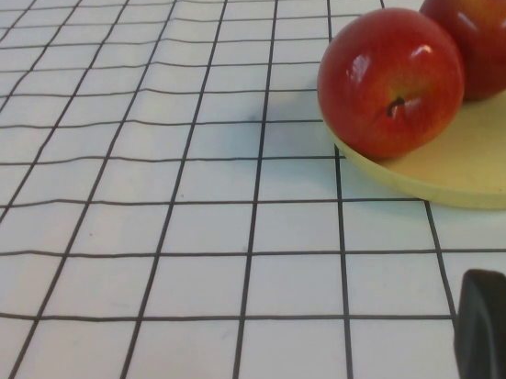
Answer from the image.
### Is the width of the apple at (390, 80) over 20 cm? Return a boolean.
False

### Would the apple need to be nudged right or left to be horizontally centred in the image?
Left.

